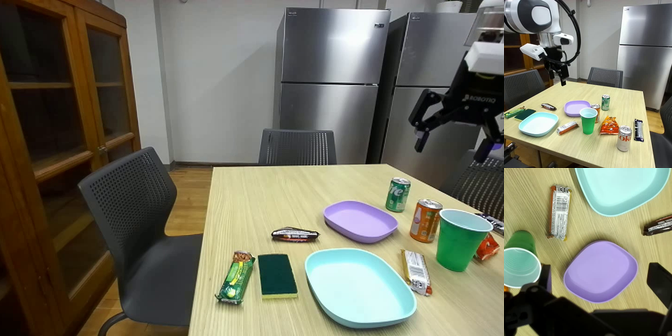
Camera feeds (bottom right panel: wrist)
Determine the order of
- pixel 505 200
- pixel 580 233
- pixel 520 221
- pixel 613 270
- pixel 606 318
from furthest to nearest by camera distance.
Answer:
pixel 613 270 > pixel 580 233 > pixel 520 221 > pixel 505 200 > pixel 606 318

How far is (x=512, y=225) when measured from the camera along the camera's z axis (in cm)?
40.2

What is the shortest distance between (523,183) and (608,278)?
13.69 inches

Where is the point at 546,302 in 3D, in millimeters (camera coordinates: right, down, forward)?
(-23, 28, 97)

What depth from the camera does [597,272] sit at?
0.524m

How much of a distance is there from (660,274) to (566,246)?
0.335 meters

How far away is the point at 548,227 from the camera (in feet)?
1.397

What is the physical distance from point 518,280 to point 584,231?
19.9 centimetres

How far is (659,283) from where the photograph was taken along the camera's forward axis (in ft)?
0.483

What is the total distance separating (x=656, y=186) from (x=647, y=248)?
17.1 centimetres

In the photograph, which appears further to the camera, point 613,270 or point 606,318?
point 613,270

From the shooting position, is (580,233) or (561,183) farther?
(580,233)

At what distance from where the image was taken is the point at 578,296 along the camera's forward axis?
0.514 metres

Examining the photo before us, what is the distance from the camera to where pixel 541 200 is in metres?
0.391

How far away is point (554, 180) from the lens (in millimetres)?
377

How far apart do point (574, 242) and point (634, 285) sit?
255mm

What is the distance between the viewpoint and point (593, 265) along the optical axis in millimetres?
508

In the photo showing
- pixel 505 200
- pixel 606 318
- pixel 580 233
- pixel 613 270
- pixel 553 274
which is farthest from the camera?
pixel 613 270

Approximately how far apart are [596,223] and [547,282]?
0.341 metres

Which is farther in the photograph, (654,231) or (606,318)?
(654,231)

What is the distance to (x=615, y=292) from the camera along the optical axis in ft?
1.810

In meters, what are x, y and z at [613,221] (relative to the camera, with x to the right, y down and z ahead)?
(0.063, -0.076, 0.458)

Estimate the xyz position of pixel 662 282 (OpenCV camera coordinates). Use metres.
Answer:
(0.055, 0.023, 0.144)
